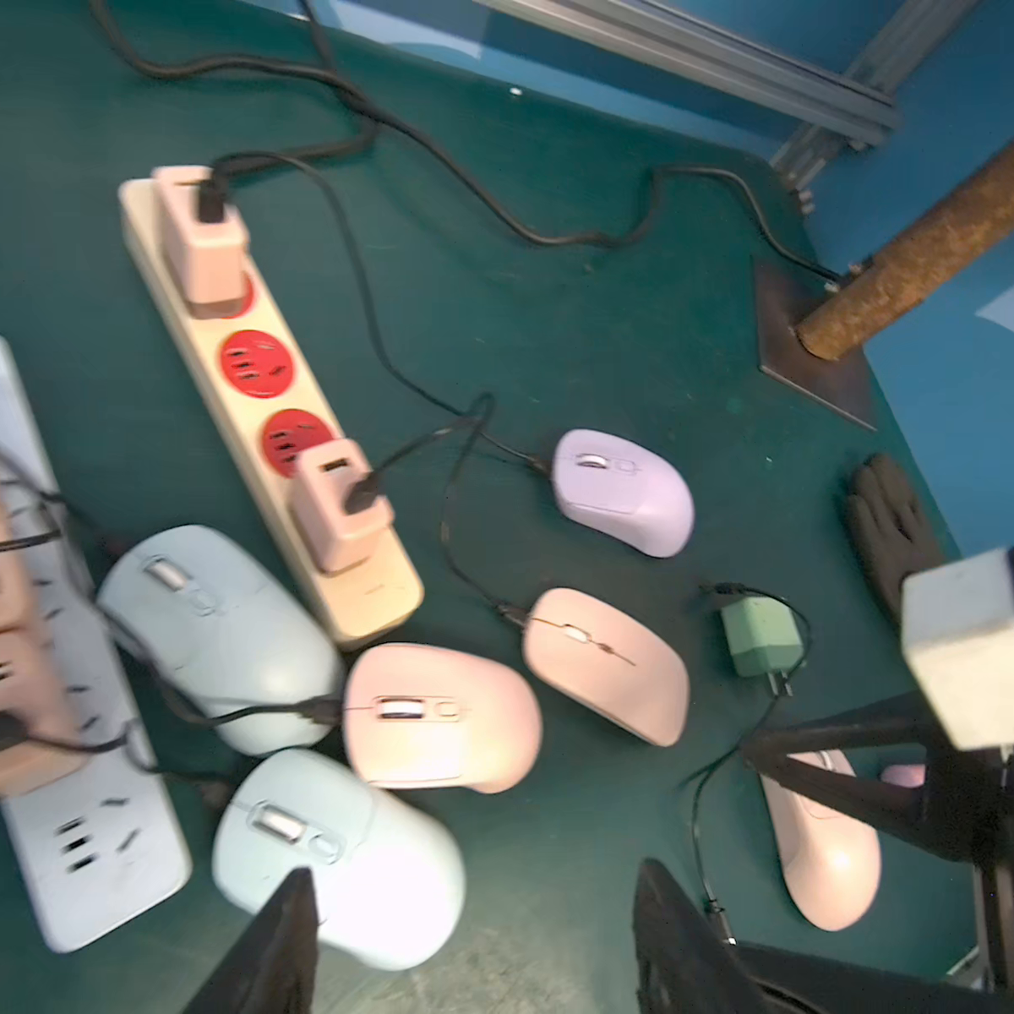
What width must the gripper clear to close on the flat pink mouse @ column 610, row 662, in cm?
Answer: roughly 5.6 cm
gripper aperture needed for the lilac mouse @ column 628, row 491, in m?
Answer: roughly 0.055 m
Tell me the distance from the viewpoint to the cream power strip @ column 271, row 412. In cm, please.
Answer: roughly 27.3 cm
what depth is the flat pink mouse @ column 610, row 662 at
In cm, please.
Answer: roughly 30.8 cm
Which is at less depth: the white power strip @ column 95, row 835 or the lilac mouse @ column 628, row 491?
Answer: the white power strip
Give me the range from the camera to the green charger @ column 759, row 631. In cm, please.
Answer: roughly 35.8 cm
